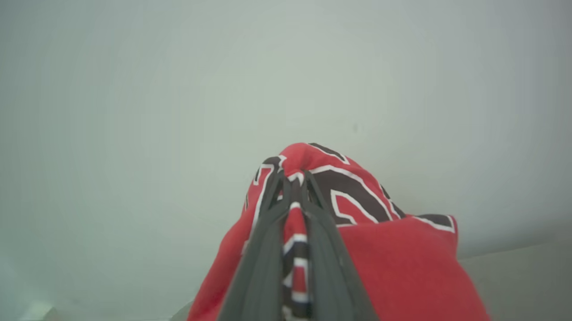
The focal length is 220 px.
Give the depth of pixel (201, 134) relative to the camera. Measure in inches. A rough figure will do. Answer in a sentence.
From the viewpoint of this photo, pixel (201, 134) is 18 inches away.
camera to pixel (140, 99) distance pls
Measure in inches. A rough figure will do. Answer in a sentence.
The range from the camera to pixel (140, 99) is 17 inches.
Next: pixel (496, 54) or pixel (84, 188), which is closer to the camera? Answer in a sentence.
Weighing pixel (496, 54) against pixel (84, 188) for camera distance, the nearer is pixel (496, 54).
Distance, pixel (496, 54) to pixel (84, 188) in inches? A rough figure will do. Answer in a sentence.
Pixel (496, 54) and pixel (84, 188) are 37 inches apart.
What's the distance from my viewpoint to pixel (361, 125) in inches? A rough figure will do. Answer in a sentence.
From the viewpoint of this photo, pixel (361, 125) is 17 inches away.
How far does pixel (147, 191) lie from the point of view of this shot in inches? A rough figure will do. Answer in a sentence.
The scene depth at pixel (147, 191) is 19 inches.
